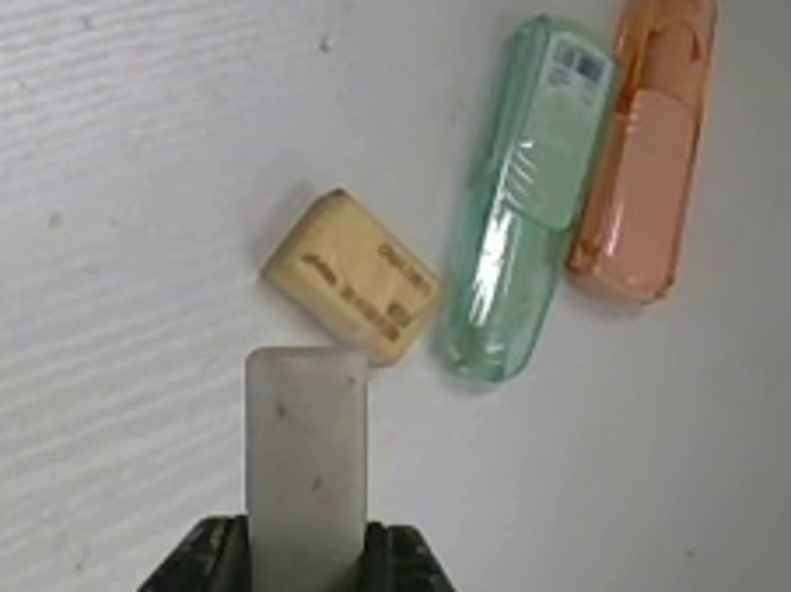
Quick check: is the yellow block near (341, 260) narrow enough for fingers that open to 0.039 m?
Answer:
Yes.
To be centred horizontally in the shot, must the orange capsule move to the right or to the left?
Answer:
left
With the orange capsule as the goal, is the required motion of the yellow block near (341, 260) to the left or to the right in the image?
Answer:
right
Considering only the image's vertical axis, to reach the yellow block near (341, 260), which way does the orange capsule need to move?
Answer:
down
